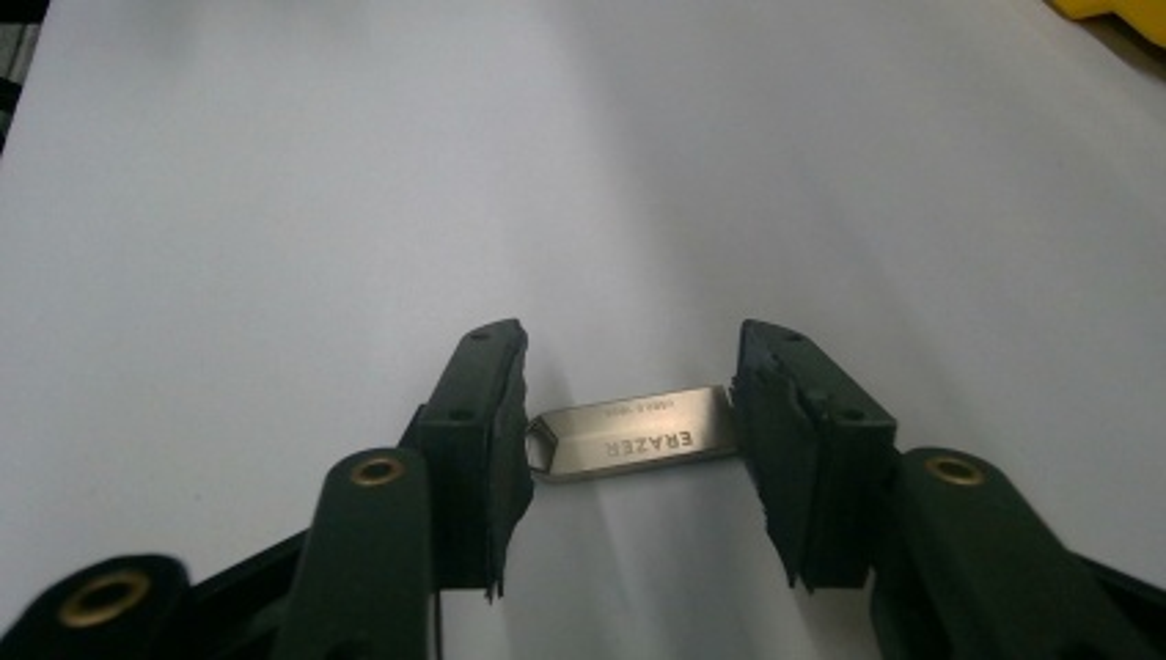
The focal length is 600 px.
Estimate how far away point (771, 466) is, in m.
0.08
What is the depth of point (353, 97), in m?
0.16
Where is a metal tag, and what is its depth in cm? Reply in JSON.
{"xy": [628, 438], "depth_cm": 10.7}
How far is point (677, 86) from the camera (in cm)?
15.9
